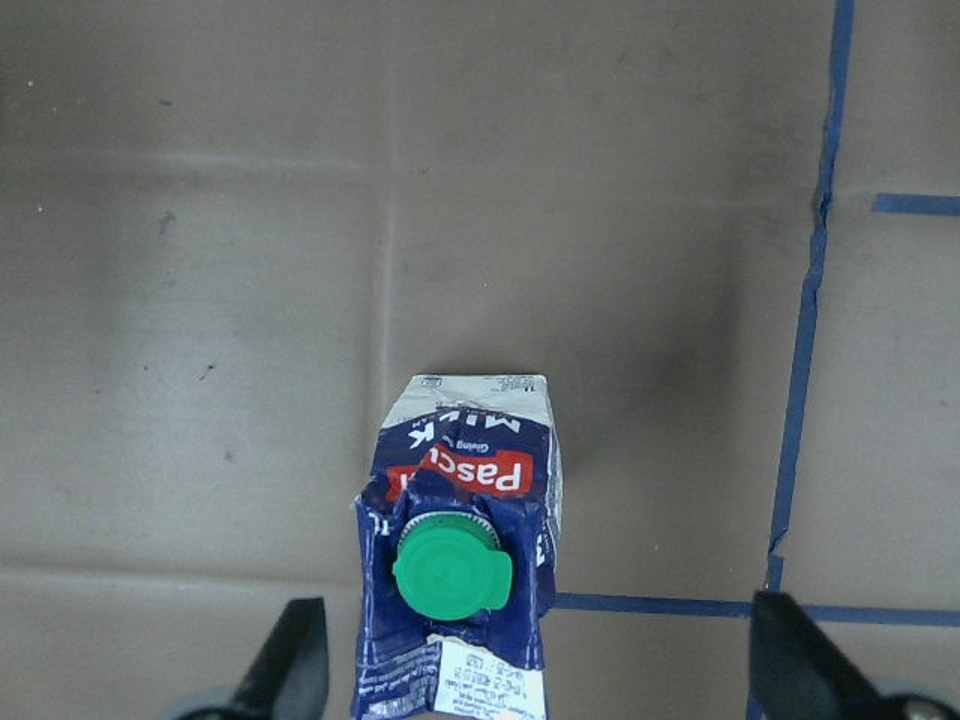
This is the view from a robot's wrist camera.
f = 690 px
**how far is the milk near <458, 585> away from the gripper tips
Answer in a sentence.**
From the end effector fingertips to the milk near <458, 585> it is 6 cm.

